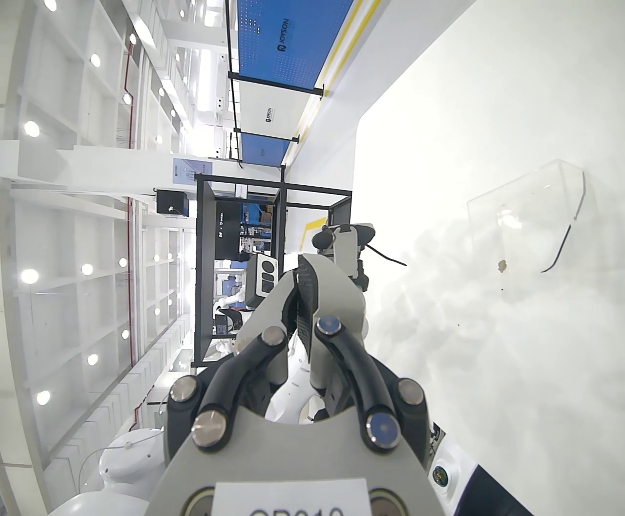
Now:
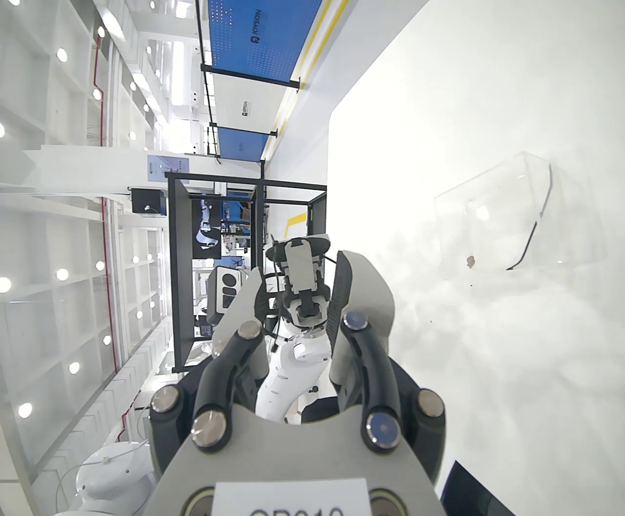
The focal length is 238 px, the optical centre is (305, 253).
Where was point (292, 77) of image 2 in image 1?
[316, 84]
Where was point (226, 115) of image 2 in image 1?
[250, 121]
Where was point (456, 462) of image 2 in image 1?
[478, 466]
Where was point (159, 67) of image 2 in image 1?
[186, 73]
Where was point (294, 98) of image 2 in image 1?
[317, 105]
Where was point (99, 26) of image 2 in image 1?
[131, 33]
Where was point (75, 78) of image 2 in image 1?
[107, 83]
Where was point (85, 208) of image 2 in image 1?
[111, 207]
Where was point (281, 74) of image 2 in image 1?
[305, 81]
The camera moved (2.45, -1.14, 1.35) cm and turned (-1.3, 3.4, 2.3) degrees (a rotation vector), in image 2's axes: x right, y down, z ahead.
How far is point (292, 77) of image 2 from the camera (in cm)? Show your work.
Match in image 1: (316, 84)
Lens distortion: too large to triangulate
Estimated depth ~ 259.7 cm
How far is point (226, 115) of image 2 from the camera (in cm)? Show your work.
Match in image 1: (250, 121)
Lens distortion: small
Corrected for the turn = (250, 121) rotated by (1.3, -3.4, -2.3) degrees = (229, 114)
Shift in x = 229 - 226 = 3 px, too small to triangulate
Estimated depth ~ 345.2 cm
